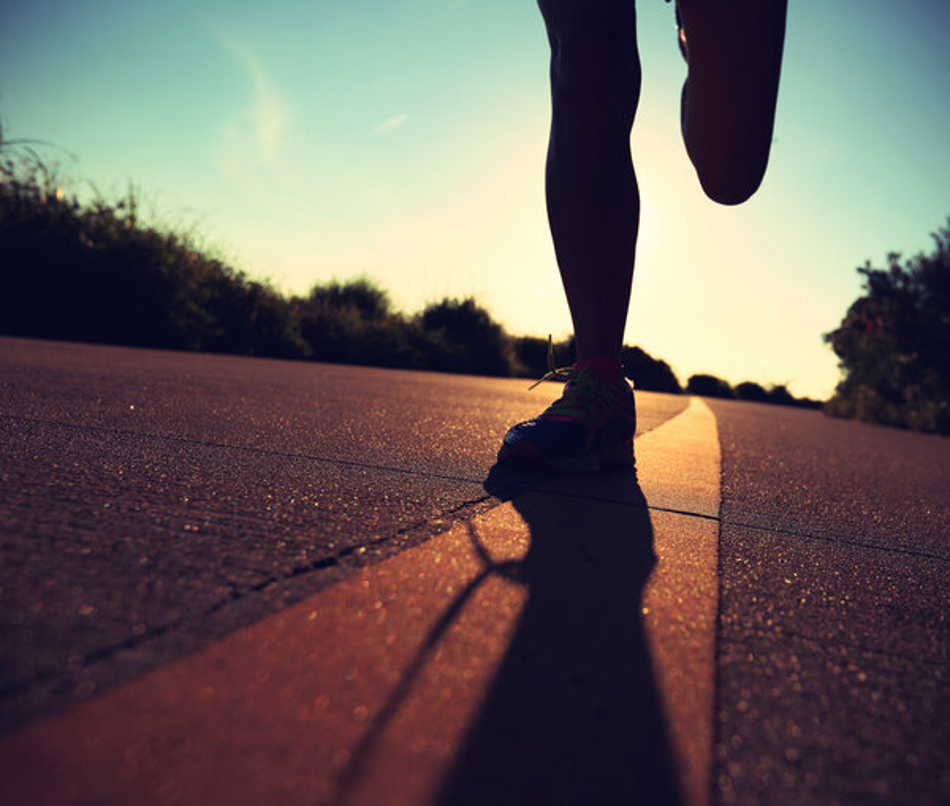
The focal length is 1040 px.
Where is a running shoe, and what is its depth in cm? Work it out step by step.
Pixel: (578, 422)
Edges: (504, 464), (629, 385)
Size in pixels = √((629 − 504)² + (464 − 385)²) = 148 px
Physical size ≈ 19.0 cm
Depth = focal length × physical size ÷ size in pixels = 1040 × 19.0 ÷ 148 = 133.5 cm
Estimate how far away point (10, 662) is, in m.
0.655
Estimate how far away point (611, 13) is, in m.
1.366
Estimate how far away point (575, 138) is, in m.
1.403
